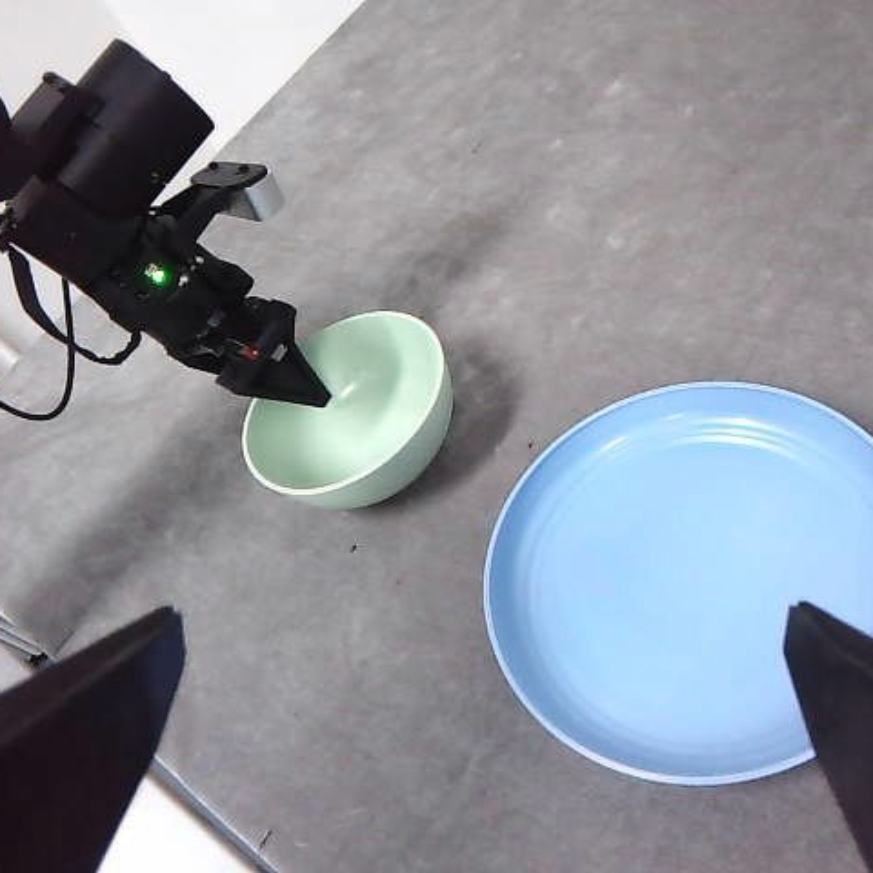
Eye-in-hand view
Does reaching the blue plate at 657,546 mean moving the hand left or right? right
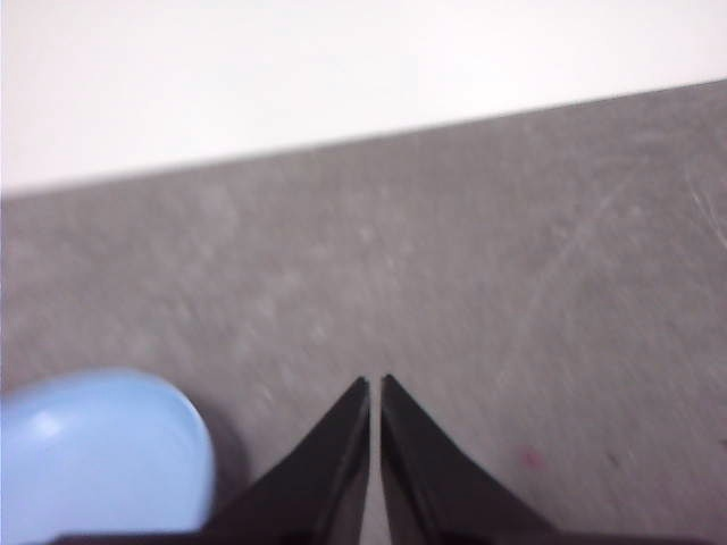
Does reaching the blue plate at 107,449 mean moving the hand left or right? left
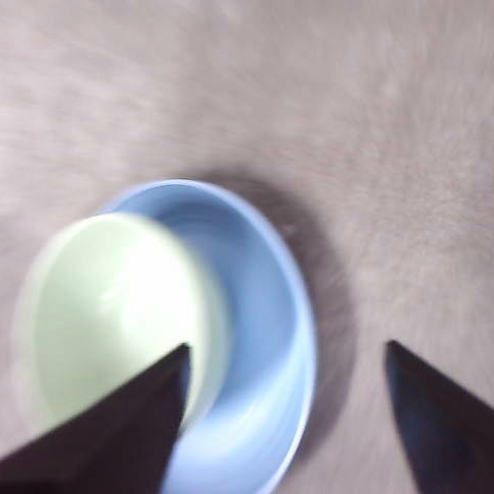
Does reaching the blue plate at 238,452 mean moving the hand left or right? left
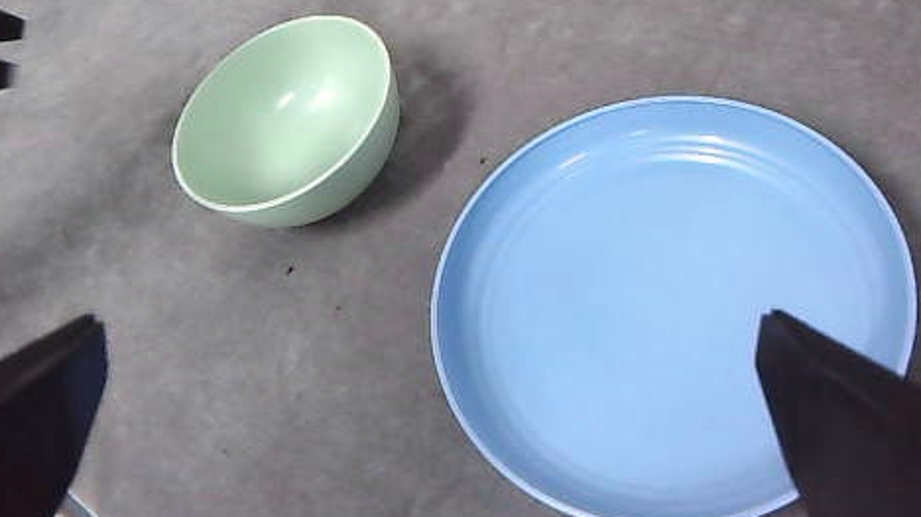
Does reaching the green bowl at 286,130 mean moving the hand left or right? left
